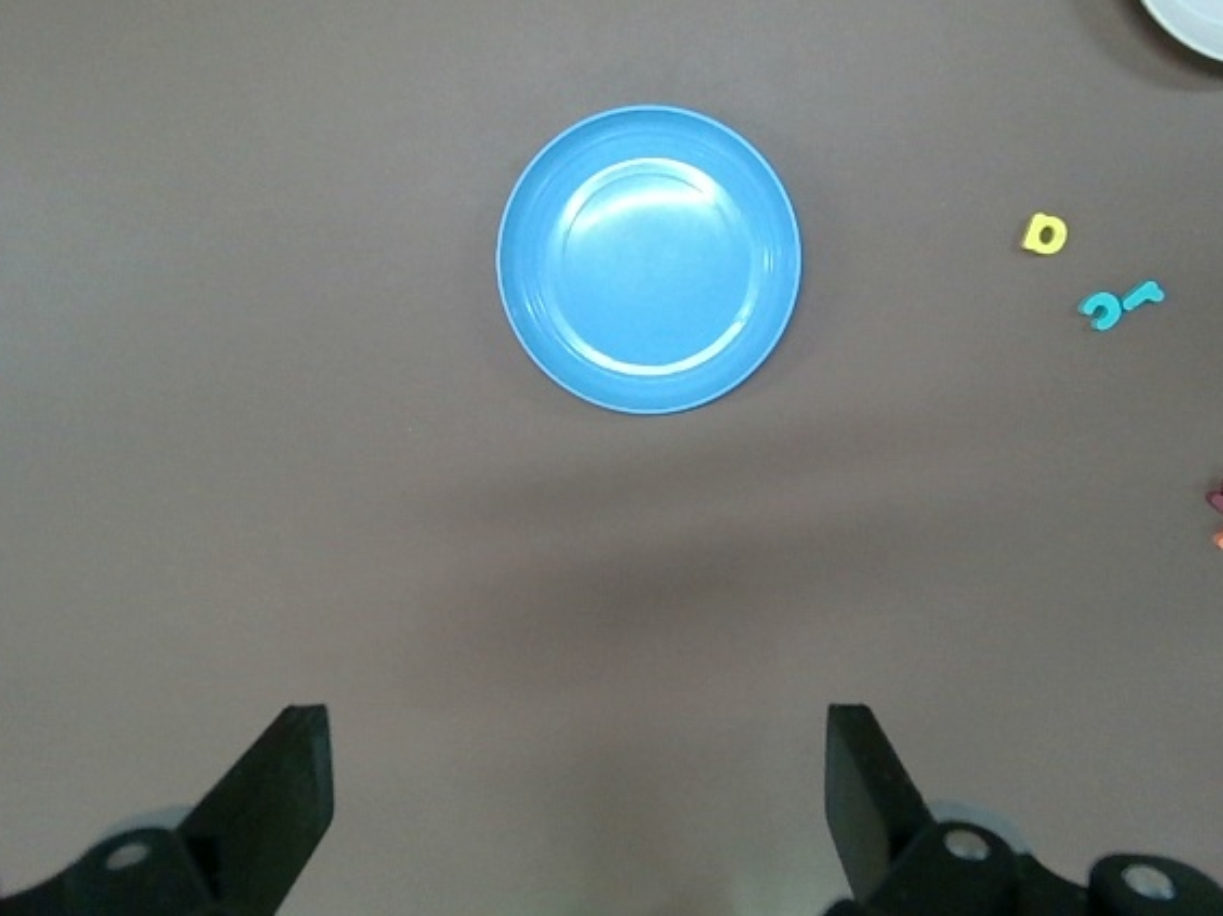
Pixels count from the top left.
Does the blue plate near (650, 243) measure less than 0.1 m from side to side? no
